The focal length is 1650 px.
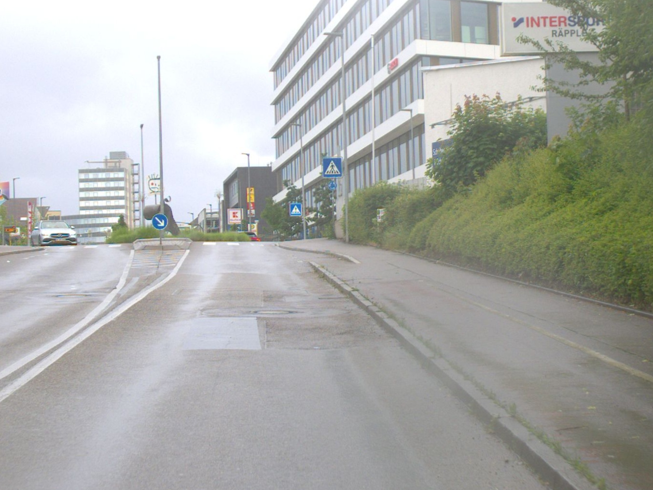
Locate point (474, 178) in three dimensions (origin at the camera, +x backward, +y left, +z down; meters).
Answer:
(-44.86, -4.01, -1.78)

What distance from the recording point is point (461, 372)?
13.8 metres

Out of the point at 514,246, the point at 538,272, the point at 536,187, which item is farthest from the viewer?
the point at 536,187

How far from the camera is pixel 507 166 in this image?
3639 cm

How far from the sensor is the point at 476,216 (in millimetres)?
36276

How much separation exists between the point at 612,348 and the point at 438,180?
114 ft

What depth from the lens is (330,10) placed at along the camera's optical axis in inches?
2493

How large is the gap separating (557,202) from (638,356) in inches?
590

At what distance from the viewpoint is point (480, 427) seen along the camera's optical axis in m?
11.1

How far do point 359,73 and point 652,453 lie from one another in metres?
55.3

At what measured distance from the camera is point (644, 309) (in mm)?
18617

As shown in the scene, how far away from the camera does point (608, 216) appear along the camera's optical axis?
2421 cm

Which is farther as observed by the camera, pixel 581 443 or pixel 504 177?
pixel 504 177

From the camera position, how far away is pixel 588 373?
13041 millimetres

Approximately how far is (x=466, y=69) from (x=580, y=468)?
47.3 meters

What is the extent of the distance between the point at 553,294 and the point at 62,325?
6470 mm

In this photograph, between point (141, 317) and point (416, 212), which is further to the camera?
point (416, 212)

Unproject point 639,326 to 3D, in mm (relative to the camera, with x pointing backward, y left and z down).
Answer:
(-16667, -3140, 812)

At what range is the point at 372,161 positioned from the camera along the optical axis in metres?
63.9

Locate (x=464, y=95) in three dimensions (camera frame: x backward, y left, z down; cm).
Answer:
(-5567, -465, -499)

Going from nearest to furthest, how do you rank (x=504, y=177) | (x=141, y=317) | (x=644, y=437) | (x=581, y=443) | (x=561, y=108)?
1. (x=581, y=443)
2. (x=644, y=437)
3. (x=141, y=317)
4. (x=504, y=177)
5. (x=561, y=108)

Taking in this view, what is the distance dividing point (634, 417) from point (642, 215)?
490 inches
